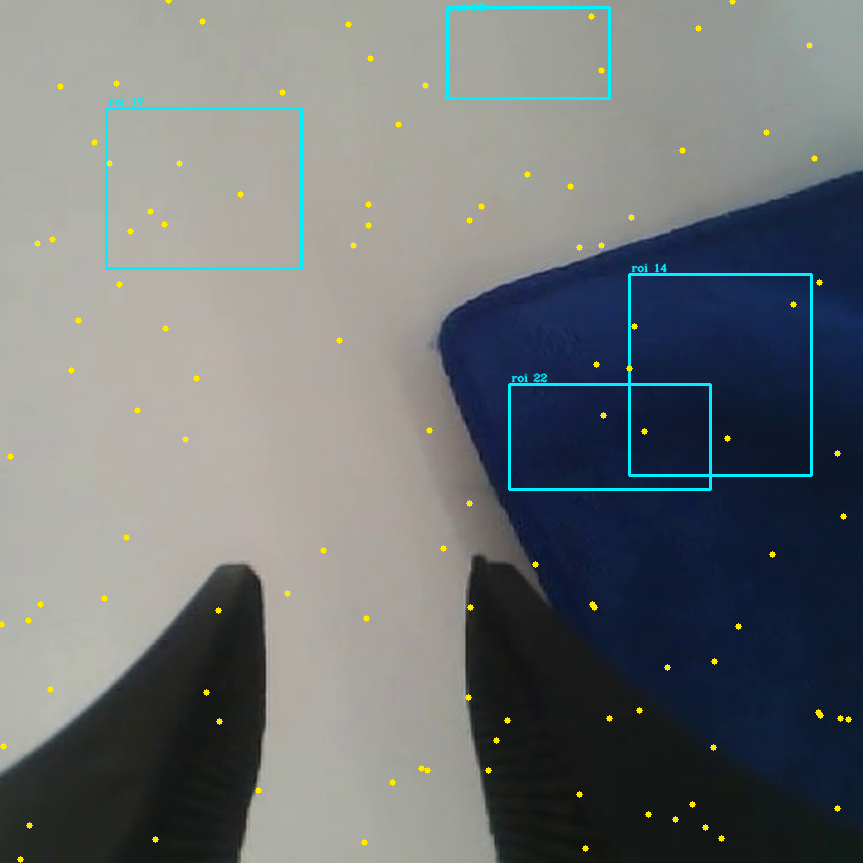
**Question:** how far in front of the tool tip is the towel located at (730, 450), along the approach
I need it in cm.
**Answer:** About 8 centimeters.

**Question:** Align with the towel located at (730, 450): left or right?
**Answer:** Right.

